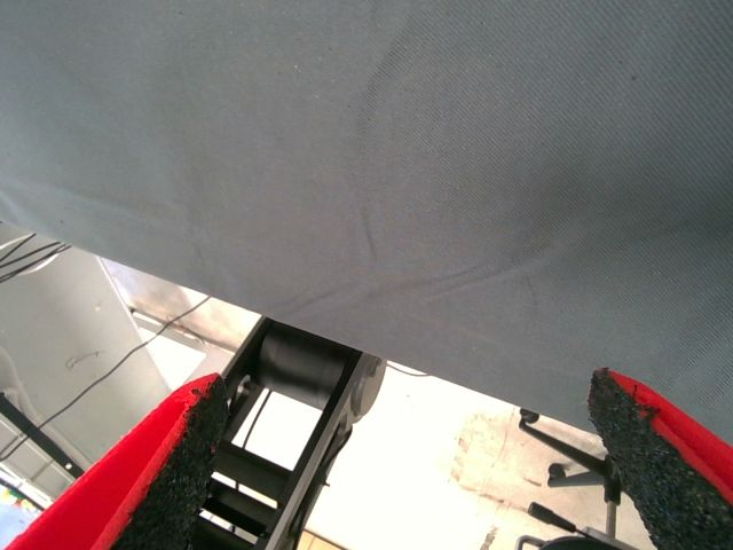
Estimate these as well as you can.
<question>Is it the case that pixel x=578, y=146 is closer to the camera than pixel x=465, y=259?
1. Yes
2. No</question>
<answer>1.</answer>
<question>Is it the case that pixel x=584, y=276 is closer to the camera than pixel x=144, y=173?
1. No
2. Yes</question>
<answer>2.</answer>
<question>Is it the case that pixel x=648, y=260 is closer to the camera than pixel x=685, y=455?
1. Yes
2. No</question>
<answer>2.</answer>
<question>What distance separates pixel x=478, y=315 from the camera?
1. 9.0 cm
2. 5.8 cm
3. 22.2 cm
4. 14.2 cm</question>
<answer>3.</answer>
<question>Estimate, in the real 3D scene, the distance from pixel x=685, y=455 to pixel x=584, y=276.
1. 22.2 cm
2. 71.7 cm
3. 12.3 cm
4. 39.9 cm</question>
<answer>3.</answer>
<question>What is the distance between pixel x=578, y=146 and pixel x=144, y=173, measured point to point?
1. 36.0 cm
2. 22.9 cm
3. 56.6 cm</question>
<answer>2.</answer>
